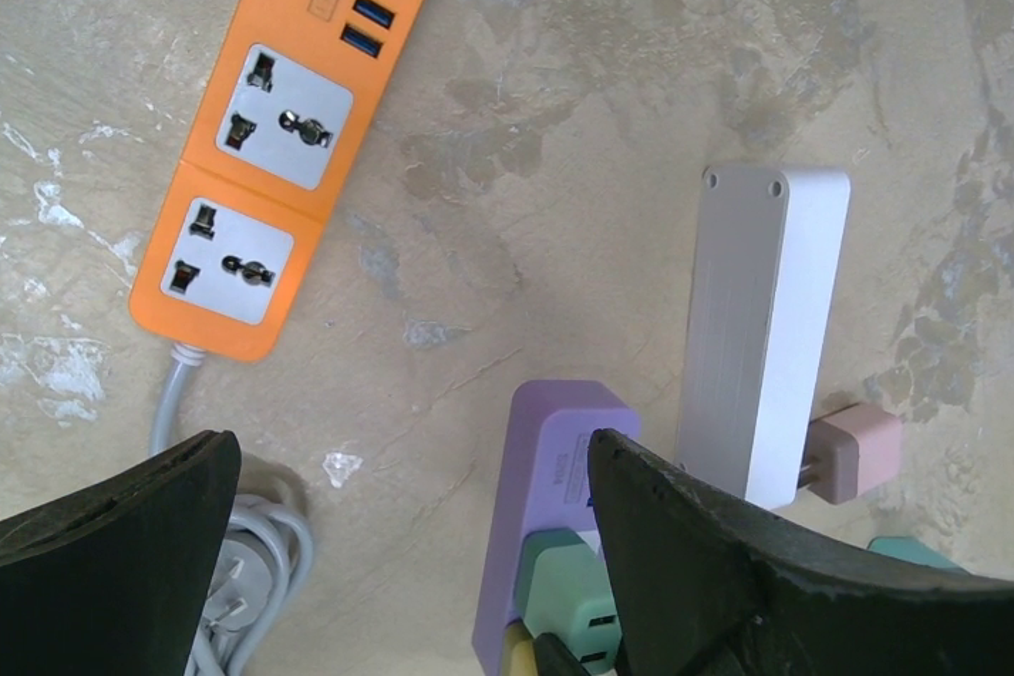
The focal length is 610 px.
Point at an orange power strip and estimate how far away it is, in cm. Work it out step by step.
Location: (310, 53)
Edges: (193, 123), (343, 185)
Size in pixels = √((343 − 193)² + (185 − 123)²) = 162 px
Actual size ≈ 4.8 cm
Distance from the camera = focal length × actual size ÷ size in pixels = 610 × 4.8 ÷ 162 = 18.1 cm
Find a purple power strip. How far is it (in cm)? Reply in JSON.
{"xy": [561, 409], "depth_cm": 25.4}
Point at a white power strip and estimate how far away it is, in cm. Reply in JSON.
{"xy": [774, 209], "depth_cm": 23.5}
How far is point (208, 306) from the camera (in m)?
0.201
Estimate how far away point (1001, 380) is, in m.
0.372
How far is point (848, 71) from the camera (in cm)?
27.3
